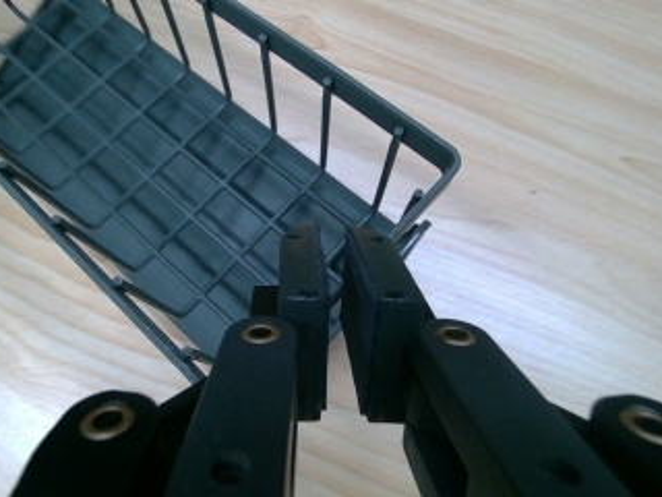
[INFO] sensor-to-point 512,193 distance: 23.7 centimetres
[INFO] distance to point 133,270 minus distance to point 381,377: 13.2 centimetres
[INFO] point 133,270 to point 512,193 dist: 19.4 centimetres
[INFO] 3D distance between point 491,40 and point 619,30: 7.4 centimetres
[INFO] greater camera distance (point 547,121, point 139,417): Point 547,121
